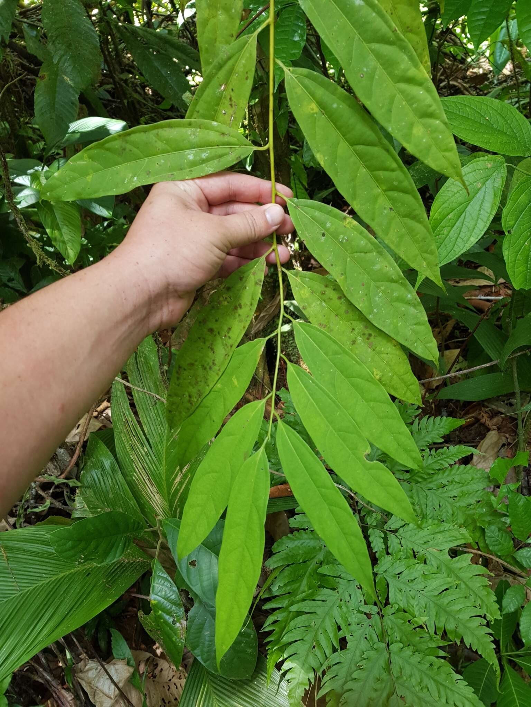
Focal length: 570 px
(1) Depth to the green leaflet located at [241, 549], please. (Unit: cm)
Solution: 42.1
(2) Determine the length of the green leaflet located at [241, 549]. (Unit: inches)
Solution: 6.5
